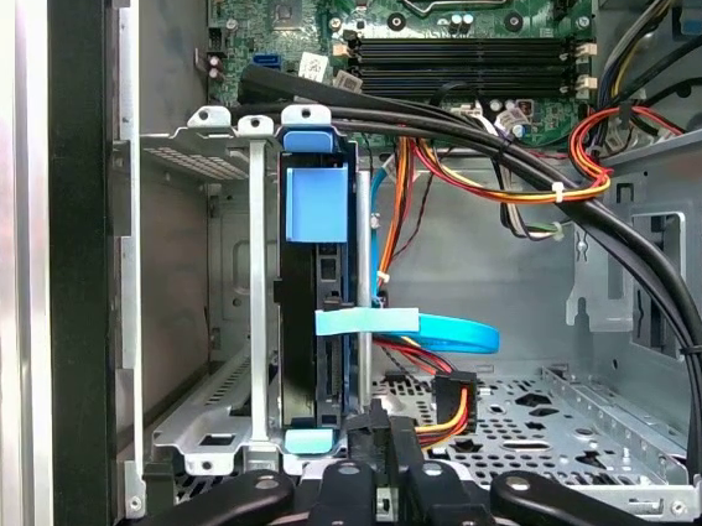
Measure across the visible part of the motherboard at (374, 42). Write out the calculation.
Physical span ≈ 23.4 cm
Edges: (209, 42), (587, 42)
Apparent span = 587 − 209 = 378 px
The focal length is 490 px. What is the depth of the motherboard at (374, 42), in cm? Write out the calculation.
Depth = focal length × physical span ÷ apparent span = 490 × 23.4 ÷ 378 = 30.3 cm
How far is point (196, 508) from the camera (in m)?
0.095
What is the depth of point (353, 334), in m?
0.186
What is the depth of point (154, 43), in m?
0.224
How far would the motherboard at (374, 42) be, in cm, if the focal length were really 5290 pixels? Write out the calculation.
Depth = focal length × physical span ÷ apparent span = 5290 × 23.4 ÷ 378 = 327.5 cm
